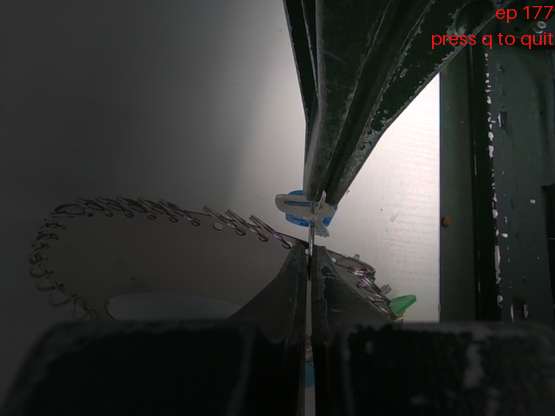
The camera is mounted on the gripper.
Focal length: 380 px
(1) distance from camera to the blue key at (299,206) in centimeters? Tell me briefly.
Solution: From where the picture was taken, the blue key at (299,206) is about 14.5 cm away.
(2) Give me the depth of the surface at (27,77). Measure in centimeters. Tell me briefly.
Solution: The range from the camera to the surface at (27,77) is 29.7 cm.
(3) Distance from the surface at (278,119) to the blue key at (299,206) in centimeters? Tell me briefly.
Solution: The blue key at (299,206) and the surface at (278,119) are 15.7 cm apart.
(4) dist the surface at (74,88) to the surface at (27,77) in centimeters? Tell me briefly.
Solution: distance from the surface at (74,88) to the surface at (27,77) is roughly 3.6 cm
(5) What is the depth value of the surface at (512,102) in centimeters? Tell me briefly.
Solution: The depth of the surface at (512,102) is 29.3 cm.
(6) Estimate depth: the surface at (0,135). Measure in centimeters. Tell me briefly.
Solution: The z-distance from the camera to the surface at (0,135) is 28.0 cm.
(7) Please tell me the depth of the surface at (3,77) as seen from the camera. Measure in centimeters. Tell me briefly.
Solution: The estimated depth of the surface at (3,77) from the camera is 29.7 cm.
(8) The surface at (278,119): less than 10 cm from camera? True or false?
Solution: False.
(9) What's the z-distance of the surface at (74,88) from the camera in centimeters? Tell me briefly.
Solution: The distance from the camera to the surface at (74,88) is 29.4 cm.
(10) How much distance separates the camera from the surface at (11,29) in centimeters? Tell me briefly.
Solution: The distance from the camera to the surface at (11,29) is 31.2 cm.
